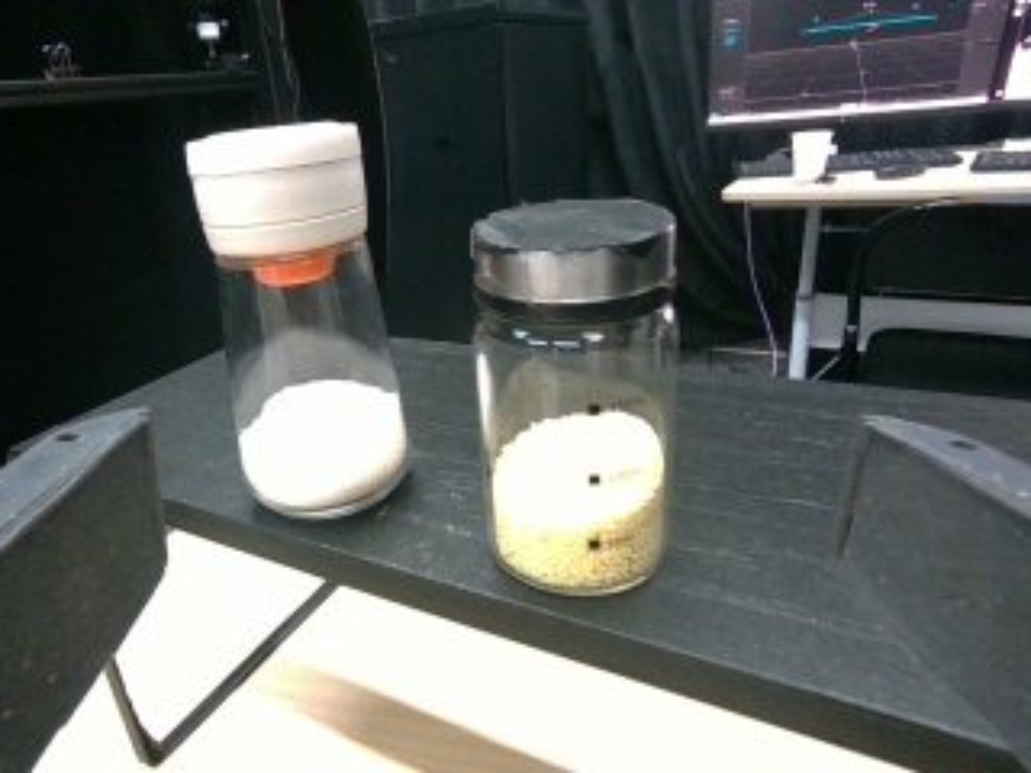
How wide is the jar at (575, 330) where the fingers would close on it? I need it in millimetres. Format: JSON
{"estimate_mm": 53}
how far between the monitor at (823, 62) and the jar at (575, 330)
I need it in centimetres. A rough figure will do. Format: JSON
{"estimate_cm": 183}
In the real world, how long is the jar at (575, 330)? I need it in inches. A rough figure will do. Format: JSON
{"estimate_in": 4}
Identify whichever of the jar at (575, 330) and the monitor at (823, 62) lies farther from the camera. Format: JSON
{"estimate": "monitor"}
